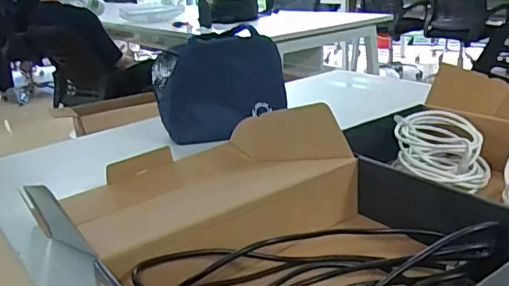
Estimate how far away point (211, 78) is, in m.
0.90
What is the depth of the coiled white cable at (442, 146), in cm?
70.5
